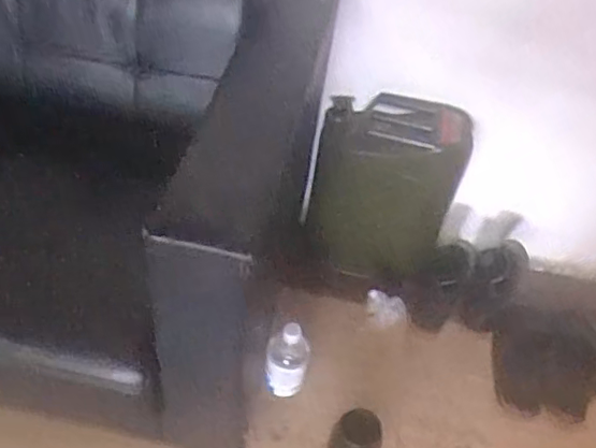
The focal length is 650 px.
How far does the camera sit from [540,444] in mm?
1137

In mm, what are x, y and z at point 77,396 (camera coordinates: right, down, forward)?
(-273, 214, 776)

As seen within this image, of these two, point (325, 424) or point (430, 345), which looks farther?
point (430, 345)

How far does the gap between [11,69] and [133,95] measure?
20.0cm

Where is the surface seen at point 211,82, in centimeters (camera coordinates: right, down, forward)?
(-14.8, -23.9, 111.5)

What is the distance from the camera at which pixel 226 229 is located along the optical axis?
4.038 feet

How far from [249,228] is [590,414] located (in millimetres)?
731

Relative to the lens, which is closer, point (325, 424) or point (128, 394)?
point (128, 394)

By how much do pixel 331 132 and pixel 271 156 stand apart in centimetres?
12.2

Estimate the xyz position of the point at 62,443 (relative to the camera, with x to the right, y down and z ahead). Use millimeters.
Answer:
(-381, 354, 1007)

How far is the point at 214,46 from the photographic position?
3.579 ft

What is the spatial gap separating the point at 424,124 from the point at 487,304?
371 millimetres

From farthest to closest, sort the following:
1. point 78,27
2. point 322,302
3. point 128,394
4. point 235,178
point 322,302 → point 235,178 → point 78,27 → point 128,394

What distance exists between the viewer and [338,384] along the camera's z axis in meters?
1.149

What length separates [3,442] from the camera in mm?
1003

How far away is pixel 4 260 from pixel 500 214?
0.919m

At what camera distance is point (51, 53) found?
1052mm

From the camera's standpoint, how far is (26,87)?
3.596 ft

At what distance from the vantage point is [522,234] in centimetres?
132.4

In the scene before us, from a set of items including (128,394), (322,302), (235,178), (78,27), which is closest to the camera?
(128,394)

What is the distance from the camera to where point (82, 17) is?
100.3 cm

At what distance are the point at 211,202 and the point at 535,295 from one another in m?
0.669

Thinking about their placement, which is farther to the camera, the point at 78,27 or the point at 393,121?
the point at 393,121
